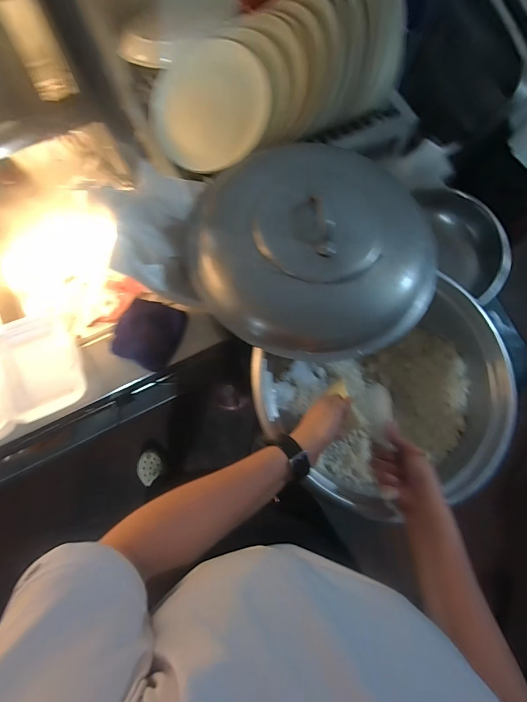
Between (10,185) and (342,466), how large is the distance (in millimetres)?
919

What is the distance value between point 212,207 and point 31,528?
1.562 meters

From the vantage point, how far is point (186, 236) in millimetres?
545

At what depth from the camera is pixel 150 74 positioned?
0.702 meters

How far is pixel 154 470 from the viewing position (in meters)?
1.276

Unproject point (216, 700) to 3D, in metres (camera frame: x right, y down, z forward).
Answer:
(-0.022, 0.163, 0.154)

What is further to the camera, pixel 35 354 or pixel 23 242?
pixel 23 242

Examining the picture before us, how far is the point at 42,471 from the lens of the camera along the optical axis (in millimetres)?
1360

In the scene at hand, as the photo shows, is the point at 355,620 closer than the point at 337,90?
Yes

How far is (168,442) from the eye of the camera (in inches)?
52.60

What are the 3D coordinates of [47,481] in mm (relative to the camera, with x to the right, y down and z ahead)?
(-907, 548, 1381)

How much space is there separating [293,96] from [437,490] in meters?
0.668

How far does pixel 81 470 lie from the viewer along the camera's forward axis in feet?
4.776

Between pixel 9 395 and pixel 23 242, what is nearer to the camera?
pixel 9 395

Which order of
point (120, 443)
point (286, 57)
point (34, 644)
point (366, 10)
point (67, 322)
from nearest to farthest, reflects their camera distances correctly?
point (34, 644)
point (366, 10)
point (286, 57)
point (67, 322)
point (120, 443)

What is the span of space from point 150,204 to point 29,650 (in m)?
0.532

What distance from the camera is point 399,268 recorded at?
52.5 cm

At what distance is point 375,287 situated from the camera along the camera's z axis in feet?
1.703

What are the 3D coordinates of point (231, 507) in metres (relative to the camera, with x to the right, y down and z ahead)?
(-0.035, 0.169, 0.355)

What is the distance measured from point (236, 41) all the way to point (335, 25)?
17.3 cm

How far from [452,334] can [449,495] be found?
0.924 feet

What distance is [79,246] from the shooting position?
862 mm

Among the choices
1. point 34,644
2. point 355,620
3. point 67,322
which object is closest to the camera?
point 34,644
